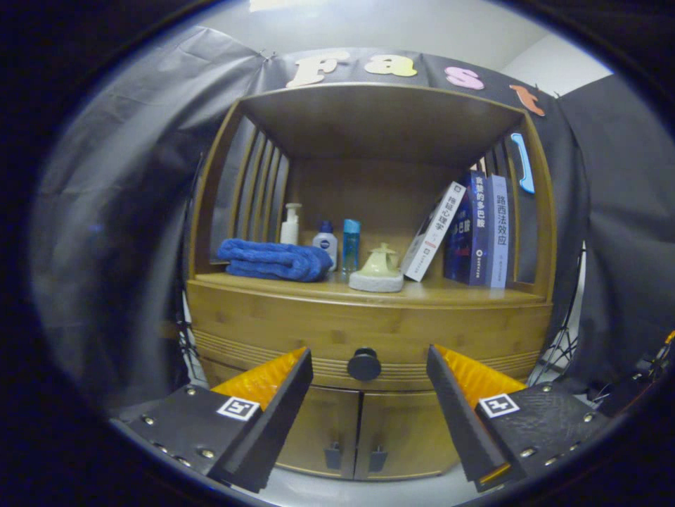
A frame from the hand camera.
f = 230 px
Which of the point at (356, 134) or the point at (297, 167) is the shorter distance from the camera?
point at (356, 134)
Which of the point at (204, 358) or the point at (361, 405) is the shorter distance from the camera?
point at (361, 405)
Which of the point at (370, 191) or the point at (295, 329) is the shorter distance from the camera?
point at (295, 329)
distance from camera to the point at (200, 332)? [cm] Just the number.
28.9
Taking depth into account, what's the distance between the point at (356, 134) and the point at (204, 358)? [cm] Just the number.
60.3
